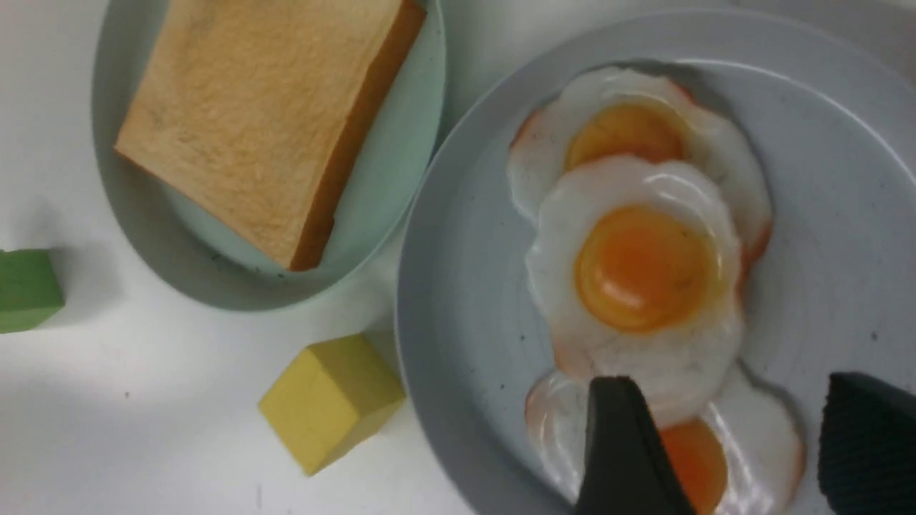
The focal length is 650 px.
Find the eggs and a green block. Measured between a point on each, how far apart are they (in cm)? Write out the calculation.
Eggs: pixel (644, 265), depth ≈ 20.1 cm
Green block: pixel (25, 290), depth ≈ 33.8 cm
Gap in the image plane ≈ 28.6 cm
Depth gap = 33.8 - 20.1 = 13.7 cm
Distance = √(gap in the image plane² + depth gap²) = √(28.6² + 13.7²) = 31.7 cm
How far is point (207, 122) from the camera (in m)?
0.283
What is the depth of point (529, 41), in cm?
24.3
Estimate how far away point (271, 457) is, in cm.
29.7
